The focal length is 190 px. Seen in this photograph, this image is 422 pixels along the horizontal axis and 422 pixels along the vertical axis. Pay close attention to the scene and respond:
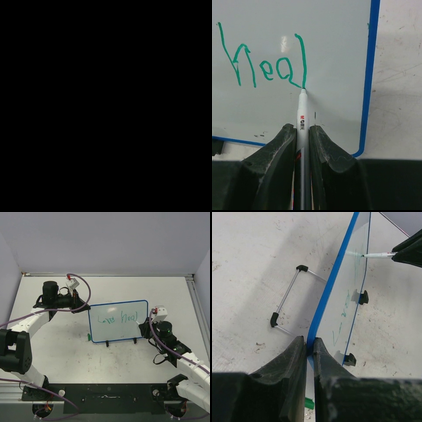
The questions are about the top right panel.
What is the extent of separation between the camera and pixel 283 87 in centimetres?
18.8

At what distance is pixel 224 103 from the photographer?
0.226 meters

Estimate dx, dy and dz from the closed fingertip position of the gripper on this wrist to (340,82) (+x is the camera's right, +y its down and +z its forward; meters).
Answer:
(0.032, -0.038, 0.021)

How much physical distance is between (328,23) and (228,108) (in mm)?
162

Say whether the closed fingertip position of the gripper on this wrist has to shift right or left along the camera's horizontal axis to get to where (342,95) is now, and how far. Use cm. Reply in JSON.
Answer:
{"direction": "right", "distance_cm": 3.5}

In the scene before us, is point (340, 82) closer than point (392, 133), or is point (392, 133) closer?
point (340, 82)

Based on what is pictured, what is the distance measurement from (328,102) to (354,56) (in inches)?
2.15

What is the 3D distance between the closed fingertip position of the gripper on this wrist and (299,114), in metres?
0.011

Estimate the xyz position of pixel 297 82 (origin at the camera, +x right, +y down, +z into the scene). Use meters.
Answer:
(-0.019, -0.021, 0.181)

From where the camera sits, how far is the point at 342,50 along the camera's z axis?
0.151 metres

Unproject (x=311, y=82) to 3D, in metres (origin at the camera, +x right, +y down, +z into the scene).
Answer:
(-0.006, -0.021, 0.177)

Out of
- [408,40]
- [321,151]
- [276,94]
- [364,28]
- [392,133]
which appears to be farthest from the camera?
[408,40]

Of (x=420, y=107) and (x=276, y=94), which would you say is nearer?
(x=276, y=94)

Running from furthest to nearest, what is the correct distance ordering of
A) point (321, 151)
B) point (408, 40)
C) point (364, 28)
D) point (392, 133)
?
point (408, 40), point (392, 133), point (364, 28), point (321, 151)

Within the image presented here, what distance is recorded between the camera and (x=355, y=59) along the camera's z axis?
0.500 feet

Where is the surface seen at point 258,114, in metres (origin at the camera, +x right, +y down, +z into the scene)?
(-0.070, 0.012, 0.223)

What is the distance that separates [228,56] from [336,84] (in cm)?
10.8

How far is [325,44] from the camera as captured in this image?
0.151m

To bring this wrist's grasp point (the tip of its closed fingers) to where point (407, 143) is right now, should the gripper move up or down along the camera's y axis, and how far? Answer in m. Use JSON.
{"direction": "down", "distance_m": 0.032}

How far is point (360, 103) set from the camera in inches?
7.07

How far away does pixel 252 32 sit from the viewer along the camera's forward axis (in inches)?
6.23

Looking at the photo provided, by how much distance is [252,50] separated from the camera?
0.170 metres

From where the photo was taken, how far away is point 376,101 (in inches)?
10.87

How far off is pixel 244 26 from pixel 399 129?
223 millimetres

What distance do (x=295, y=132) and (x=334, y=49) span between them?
0.072 metres

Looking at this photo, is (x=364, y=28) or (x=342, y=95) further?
(x=342, y=95)

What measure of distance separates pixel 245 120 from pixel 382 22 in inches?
10.23
